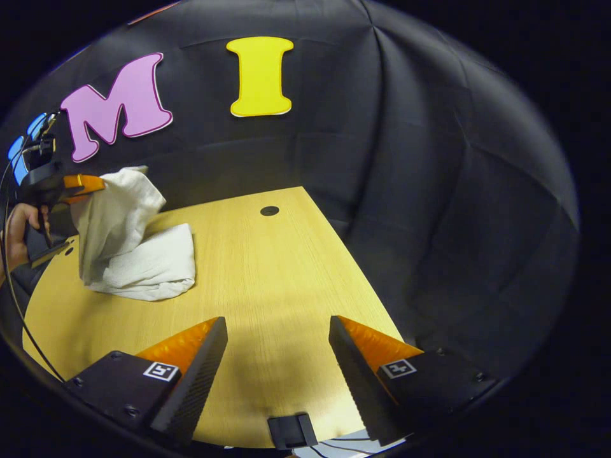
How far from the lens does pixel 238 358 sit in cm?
23.5

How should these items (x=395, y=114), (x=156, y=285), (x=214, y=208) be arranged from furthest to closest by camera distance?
(x=214, y=208), (x=395, y=114), (x=156, y=285)

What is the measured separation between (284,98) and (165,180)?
0.449m

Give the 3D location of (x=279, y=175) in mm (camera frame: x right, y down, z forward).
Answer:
(-84, -202, 656)

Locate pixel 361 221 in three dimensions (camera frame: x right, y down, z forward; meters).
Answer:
(0.210, -0.031, 0.738)

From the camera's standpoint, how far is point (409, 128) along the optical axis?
465 mm

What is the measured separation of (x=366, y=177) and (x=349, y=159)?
0.294ft

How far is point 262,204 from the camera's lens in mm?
636

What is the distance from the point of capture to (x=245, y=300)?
0.334 m

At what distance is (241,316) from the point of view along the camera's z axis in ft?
0.999

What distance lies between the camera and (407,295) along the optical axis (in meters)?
0.706

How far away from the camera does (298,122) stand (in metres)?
0.521

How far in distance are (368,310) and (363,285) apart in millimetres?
62

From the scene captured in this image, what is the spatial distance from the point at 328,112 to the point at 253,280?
1.840 ft

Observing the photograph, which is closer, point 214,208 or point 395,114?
point 395,114

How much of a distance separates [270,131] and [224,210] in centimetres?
31.0

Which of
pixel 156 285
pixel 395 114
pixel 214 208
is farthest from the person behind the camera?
pixel 214 208

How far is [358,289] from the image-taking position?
0.356 m

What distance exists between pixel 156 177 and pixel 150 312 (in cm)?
44.3

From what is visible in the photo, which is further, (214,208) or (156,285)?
(214,208)

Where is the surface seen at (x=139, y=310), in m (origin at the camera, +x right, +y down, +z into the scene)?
(-0.331, 0.189, 0.278)

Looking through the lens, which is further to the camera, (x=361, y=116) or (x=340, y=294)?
(x=361, y=116)

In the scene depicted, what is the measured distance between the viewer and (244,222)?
54.7 cm
